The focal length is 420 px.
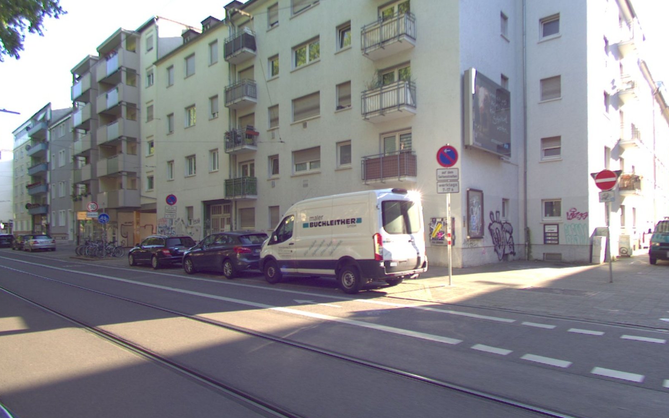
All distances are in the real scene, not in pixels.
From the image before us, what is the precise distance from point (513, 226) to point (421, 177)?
577cm

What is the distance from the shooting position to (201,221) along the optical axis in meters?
28.3

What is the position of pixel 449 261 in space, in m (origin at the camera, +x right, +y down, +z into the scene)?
(4.32, 1.93, 15.53)

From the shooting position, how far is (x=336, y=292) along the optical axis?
10.8 m

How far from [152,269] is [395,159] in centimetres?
1193

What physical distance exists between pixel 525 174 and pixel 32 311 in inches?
736

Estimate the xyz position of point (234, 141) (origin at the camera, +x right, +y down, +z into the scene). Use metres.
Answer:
(-5.87, -3.85, 25.03)

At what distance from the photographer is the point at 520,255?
19.4 meters

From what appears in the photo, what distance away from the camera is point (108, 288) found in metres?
12.0

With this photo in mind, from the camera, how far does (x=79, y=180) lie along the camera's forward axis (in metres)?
42.0

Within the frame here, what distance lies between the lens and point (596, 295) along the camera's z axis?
930 centimetres

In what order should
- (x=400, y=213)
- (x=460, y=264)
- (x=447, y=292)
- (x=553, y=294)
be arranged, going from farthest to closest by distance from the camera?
(x=460, y=264) > (x=400, y=213) > (x=447, y=292) > (x=553, y=294)

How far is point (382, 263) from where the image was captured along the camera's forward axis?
9697mm

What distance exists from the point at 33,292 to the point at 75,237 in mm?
41382

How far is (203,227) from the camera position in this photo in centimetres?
2837

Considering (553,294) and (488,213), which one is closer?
(553,294)

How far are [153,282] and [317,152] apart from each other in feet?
33.4

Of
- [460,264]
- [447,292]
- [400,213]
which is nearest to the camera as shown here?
[447,292]

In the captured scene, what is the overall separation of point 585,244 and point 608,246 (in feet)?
4.52

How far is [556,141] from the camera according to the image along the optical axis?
18.6 m

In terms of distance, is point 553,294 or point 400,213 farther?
point 400,213

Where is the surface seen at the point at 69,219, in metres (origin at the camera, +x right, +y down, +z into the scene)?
(-30.17, 1.13, 48.97)

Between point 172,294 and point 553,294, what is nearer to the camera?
point 553,294
